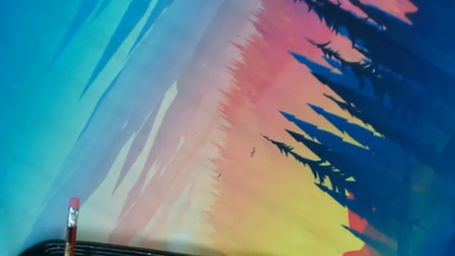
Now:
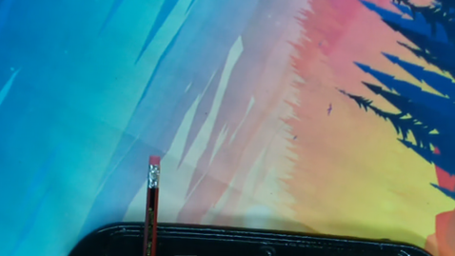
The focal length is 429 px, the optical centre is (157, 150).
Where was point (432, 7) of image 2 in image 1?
[362, 62]
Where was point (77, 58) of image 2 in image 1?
[26, 93]
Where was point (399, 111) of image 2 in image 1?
[318, 158]
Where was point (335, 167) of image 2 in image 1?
[253, 204]
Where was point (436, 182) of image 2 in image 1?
[347, 224]
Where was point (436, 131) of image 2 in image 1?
[352, 179]
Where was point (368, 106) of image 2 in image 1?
[289, 152]
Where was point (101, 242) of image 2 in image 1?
out of view
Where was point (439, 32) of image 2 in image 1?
[366, 87]
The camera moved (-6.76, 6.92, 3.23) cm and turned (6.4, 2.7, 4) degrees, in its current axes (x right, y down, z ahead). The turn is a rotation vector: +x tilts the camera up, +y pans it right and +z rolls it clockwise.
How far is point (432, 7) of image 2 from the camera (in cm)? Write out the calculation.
Same point in image 1: (362, 62)
Lens distortion: small
With the camera's turn undone = (362, 62) rotated by (-6.4, -2.7, -4) degrees = (330, 99)
Shift in x = 330 − 432 = -102 px
Pixels from centre = 330 − 157 = 173 px
Depth = (focal length × move right − pixels from centre × move ahead) ÷ shift = (429 × (-6.76) − 173 × 3.23) ÷ (-102) = (-2900.04 − 558.79) ÷ (-102) = -3458.83 ÷ (-102) = 33.9 cm
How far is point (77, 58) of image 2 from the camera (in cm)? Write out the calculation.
Same point in image 1: (26, 93)
Lens distortion: small
With the camera's turn undone = (26, 93) rotated by (-6.4, -2.7, -4) degrees = (3, 151)
Shift in y = 151 − 58 = 93 px
Pixels from centre = 151 − 150 = 1 px
Depth = (focal length × move down − pixels from centre × move ahead) ÷ shift = (429 × 6.92 − 1 × 3.23) ÷ 93 = (2968.68 − 3.23) ÷ 93 = 2965.45 ÷ 93 = 31.9 cm
